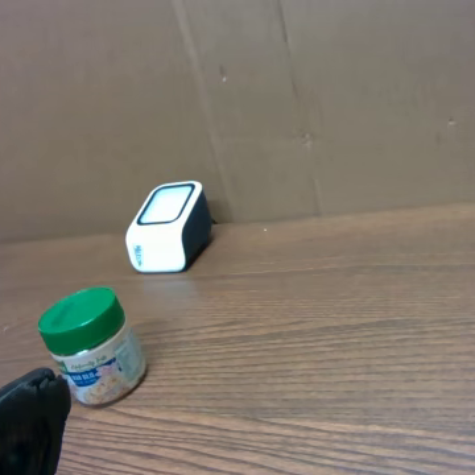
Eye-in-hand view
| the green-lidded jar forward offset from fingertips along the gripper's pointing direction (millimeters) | 207 |
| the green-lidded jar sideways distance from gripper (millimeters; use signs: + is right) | -162 |
